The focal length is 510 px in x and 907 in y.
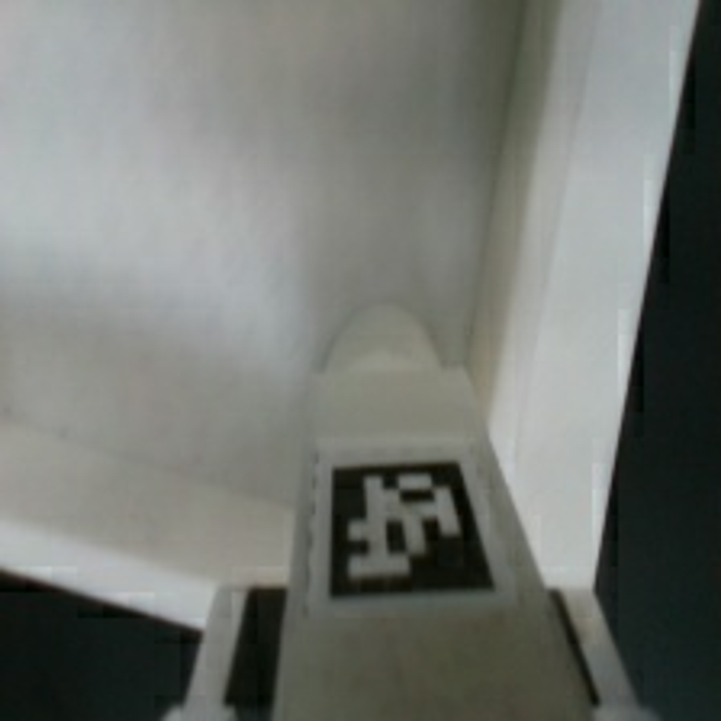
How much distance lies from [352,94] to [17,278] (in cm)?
8.8

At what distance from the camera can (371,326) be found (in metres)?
0.118

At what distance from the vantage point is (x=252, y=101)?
12.3 cm

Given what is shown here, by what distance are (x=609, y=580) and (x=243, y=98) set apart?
11.7 centimetres

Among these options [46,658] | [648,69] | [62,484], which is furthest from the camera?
[46,658]

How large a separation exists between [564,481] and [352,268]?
0.056 m

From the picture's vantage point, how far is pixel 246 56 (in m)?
0.121

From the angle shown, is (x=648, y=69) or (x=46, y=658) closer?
(x=648, y=69)

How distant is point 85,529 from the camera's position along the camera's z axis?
109 millimetres

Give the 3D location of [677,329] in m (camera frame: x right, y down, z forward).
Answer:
(0.079, -0.004, 0.129)

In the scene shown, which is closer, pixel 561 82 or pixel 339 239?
pixel 561 82

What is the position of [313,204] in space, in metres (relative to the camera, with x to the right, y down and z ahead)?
(-0.013, -0.021, 0.125)

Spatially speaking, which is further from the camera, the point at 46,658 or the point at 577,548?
the point at 46,658

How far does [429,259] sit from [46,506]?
0.093 meters

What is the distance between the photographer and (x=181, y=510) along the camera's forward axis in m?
0.122

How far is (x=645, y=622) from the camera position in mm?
137

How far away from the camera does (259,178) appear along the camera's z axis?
12.5 cm

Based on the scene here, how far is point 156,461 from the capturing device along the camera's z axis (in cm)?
13.3

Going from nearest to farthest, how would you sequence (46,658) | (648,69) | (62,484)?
(648,69) → (62,484) → (46,658)

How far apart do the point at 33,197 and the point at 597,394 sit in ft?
0.436

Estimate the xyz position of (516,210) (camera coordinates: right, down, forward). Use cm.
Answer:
(3.1, -1.7, 10.4)

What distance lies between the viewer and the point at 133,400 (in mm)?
131
